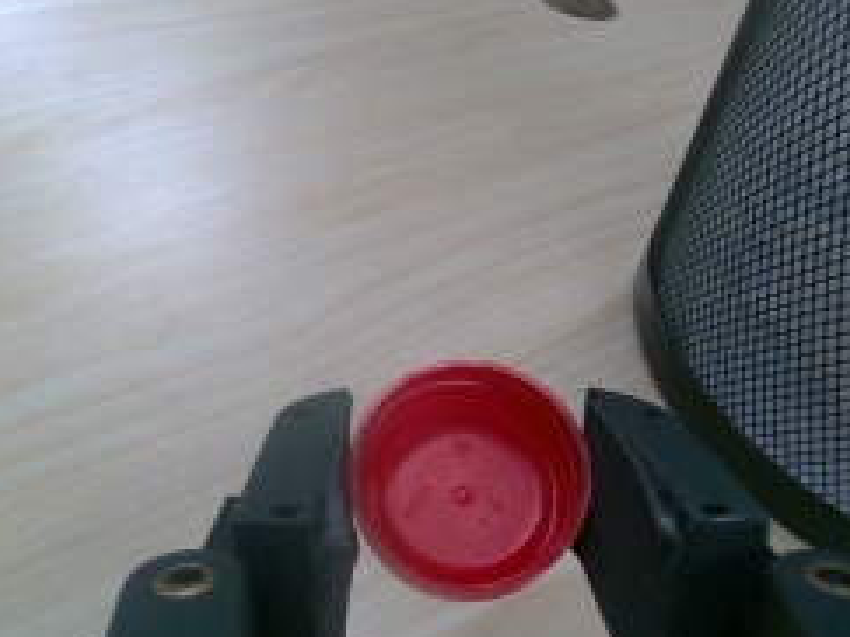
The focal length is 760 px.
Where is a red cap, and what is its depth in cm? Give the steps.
Pixel: (466, 477)
Opposite edges: (472, 362), (472, 600)
Size in pixels = 600 − 362 = 238 px
True size ≈ 2.9 cm
Distance = focal length × true size / size in pixels = 760 × 2.9 / 238 = 9.3 cm
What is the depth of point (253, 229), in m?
0.26
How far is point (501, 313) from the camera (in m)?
0.25
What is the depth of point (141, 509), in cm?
18.4
